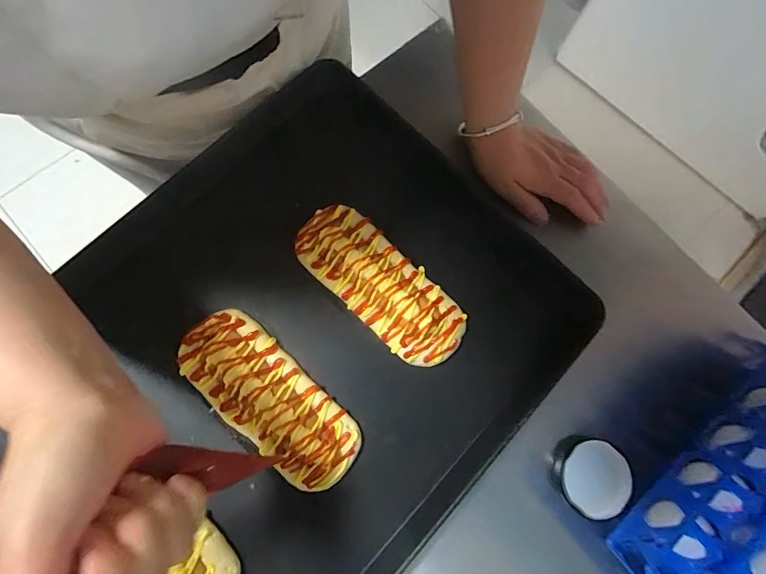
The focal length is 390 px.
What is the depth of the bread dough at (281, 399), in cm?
35.3
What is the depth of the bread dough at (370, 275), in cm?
38.2
